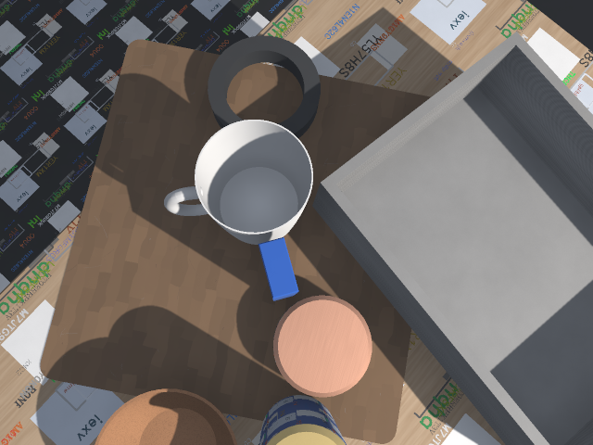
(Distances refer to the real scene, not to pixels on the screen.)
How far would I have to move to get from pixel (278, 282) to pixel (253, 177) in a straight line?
15.7 cm
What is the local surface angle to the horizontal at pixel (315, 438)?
1°
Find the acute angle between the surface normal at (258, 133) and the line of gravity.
88°
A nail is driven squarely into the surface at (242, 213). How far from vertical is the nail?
0°
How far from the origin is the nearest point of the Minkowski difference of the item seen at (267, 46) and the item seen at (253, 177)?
1.6 cm
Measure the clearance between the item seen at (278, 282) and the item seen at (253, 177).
0.7 cm
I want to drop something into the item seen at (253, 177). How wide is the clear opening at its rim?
8.6 cm
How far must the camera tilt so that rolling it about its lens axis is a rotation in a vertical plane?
80°
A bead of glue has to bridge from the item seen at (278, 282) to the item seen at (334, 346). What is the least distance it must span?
0.7 cm
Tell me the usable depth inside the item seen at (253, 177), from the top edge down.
10.5 cm
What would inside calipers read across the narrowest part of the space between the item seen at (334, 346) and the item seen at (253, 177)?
5.7 cm
